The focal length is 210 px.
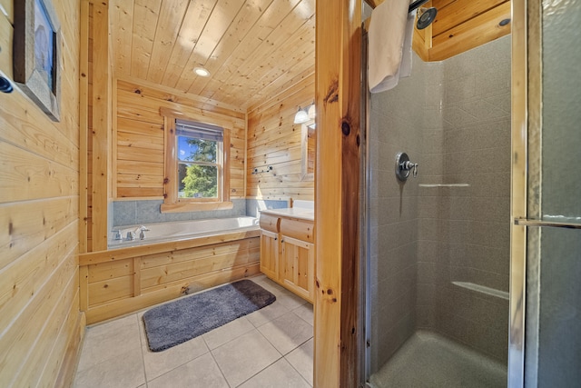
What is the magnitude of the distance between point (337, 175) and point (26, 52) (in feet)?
3.48

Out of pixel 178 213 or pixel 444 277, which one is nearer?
pixel 444 277

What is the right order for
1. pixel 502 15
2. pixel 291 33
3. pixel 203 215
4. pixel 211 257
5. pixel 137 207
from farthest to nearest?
pixel 203 215
pixel 137 207
pixel 211 257
pixel 291 33
pixel 502 15

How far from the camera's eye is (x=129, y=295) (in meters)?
1.81

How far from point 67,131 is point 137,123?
178cm

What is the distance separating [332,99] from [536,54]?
0.60 m

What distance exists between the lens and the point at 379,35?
2.93ft

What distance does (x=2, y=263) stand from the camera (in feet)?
1.77

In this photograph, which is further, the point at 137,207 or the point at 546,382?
the point at 137,207

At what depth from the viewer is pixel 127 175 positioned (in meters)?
2.70

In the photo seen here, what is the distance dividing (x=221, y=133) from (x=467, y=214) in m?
3.28

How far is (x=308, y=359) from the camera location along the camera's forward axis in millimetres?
1343

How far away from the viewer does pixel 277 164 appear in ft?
10.1

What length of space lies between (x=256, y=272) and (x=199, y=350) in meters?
1.24

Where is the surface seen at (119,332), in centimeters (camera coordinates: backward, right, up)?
(-156, -127, -103)

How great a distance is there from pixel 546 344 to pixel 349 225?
622 millimetres

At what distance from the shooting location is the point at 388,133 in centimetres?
120

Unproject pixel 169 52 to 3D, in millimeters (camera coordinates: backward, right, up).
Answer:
(-2162, -1248, 1458)

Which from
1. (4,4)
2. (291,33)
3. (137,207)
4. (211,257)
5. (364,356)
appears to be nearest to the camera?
(4,4)

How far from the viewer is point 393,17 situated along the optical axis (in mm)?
850

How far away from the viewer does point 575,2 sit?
53cm

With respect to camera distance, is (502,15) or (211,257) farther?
(211,257)

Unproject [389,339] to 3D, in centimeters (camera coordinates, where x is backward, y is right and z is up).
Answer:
(-125, 59, -86)
